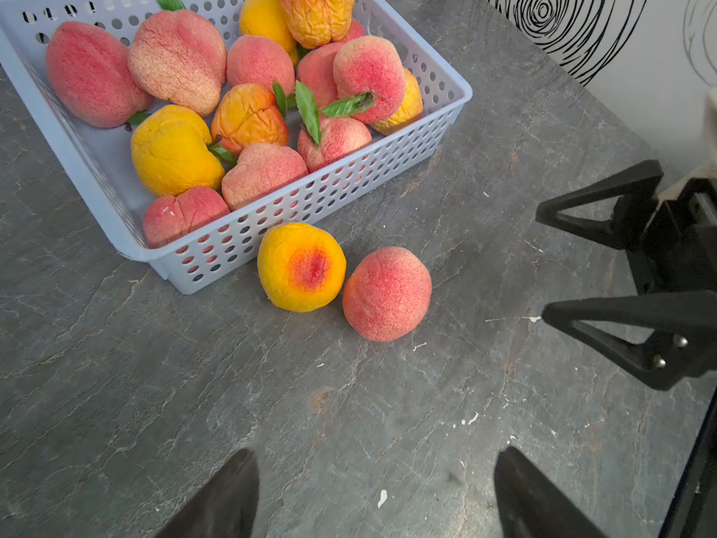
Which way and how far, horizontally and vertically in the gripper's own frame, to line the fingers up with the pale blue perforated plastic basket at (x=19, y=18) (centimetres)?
left by 28.3; up by 14.2
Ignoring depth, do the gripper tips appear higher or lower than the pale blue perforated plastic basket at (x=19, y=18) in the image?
lower
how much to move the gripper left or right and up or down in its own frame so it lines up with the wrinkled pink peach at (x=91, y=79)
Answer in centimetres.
left by 23.4; up by 10.2
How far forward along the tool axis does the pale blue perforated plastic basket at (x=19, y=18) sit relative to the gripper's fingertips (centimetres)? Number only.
25.7
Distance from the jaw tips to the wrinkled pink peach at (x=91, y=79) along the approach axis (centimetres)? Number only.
24.7
